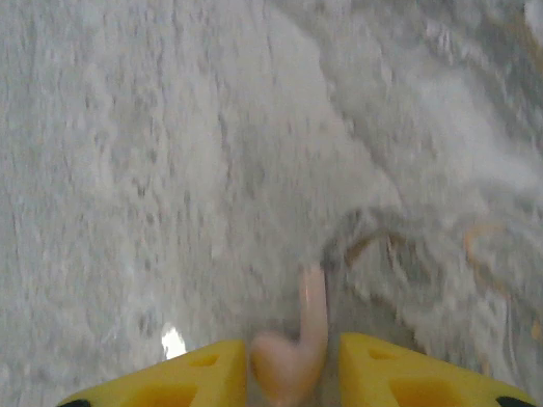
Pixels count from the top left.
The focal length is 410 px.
Operator: how far apart point (185, 144) and point (268, 300)
A: 23.8 centimetres B: 8.1 centimetres C: 13.9 centimetres D: 4.7 centimetres
Robot: D
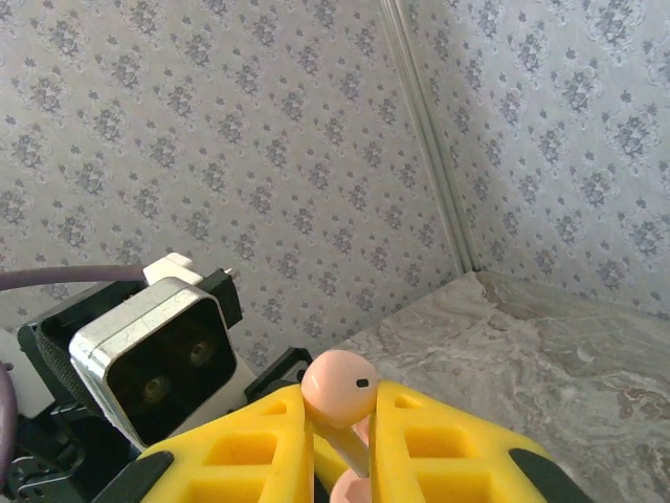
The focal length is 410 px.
Operator: how far apart point (190, 129) and point (314, 160)
A: 21.8 centimetres B: 10.8 centimetres C: 15.4 centimetres
Robot: A
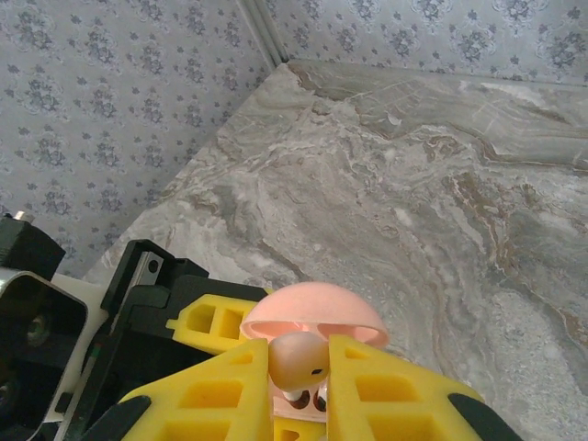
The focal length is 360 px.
Operator: how far apart point (492, 78) and point (71, 73)
A: 132.9 centimetres B: 191.3 centimetres C: 92.3 centimetres D: 64.1 centimetres
Robot: D
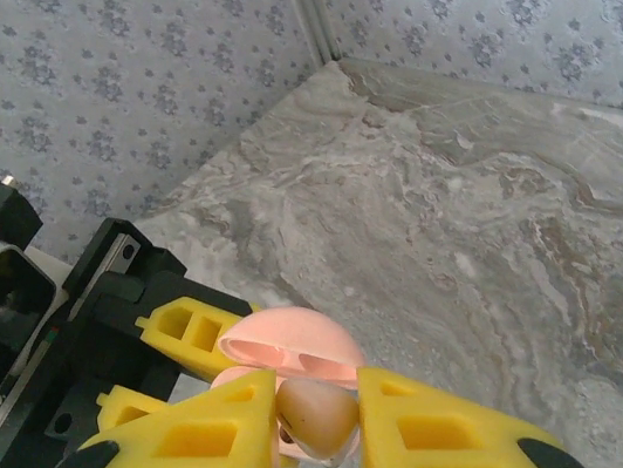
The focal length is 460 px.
Operator: how far apart point (549, 429) and point (102, 320)
A: 31.0 centimetres B: 64.9 centimetres
Robot: A
